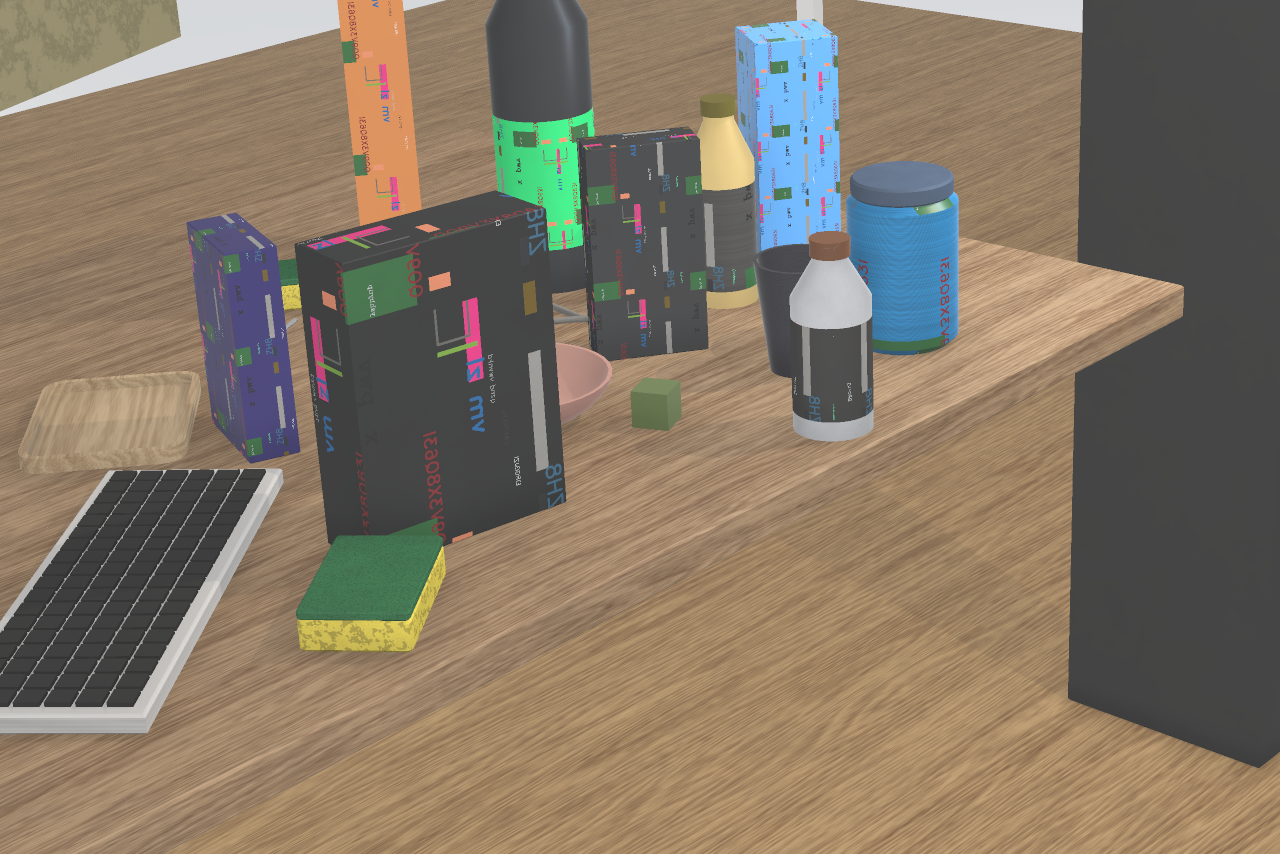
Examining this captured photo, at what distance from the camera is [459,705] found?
3.313m

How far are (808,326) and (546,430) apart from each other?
21.5cm

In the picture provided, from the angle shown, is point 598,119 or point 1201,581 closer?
point 1201,581

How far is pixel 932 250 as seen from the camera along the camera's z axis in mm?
1848

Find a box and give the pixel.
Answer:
(643, 242)

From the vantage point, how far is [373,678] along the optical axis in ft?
4.693

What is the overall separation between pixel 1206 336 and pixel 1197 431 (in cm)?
12.9

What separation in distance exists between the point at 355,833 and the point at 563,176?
4.173 ft

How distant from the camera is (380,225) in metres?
1.553

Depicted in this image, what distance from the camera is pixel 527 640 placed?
149.5cm

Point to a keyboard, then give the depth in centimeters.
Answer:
(126, 598), 151.1 centimeters

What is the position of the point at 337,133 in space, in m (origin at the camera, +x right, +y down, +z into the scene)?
(-0.792, -0.768, 6.157)

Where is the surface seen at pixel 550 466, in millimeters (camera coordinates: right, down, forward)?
(-62, 27, 1636)

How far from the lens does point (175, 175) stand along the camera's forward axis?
587.0 centimetres

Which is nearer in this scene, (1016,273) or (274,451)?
(274,451)

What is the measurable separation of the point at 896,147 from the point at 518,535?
429.1 cm

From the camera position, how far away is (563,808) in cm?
304.8

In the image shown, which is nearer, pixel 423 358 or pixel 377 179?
pixel 423 358

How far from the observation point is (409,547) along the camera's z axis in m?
1.533
